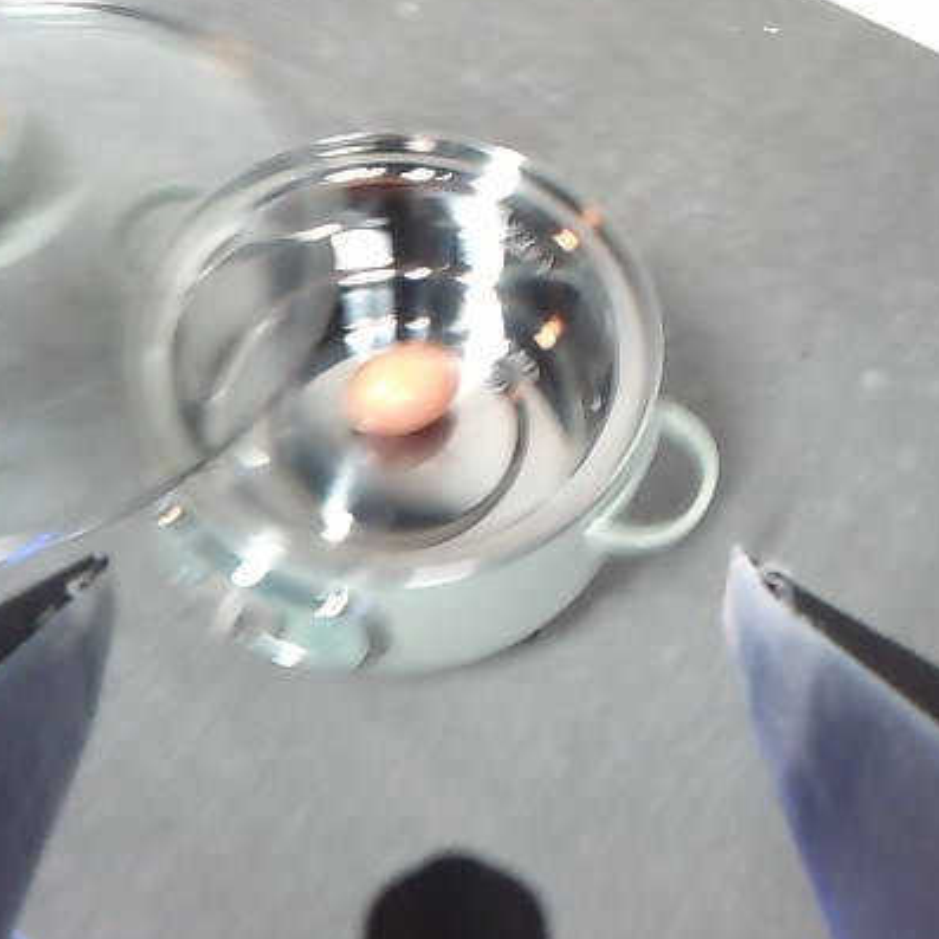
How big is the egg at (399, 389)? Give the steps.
True size: about 5.6 cm
Edge pixels: (346, 389), (457, 389)
Size in the image = 457 - 346 = 111 px
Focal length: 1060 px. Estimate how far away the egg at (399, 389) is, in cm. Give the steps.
Depth = focal length * true size / size in the image = 1060 * 5.6 / 111 = 53.5 cm
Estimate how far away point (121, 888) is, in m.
0.475
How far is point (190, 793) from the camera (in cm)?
49.6
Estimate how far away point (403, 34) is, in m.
0.752
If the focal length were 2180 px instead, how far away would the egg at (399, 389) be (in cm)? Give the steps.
Depth = focal length * true size / size in the image = 2180 * 5.6 / 111 = 110.0 cm
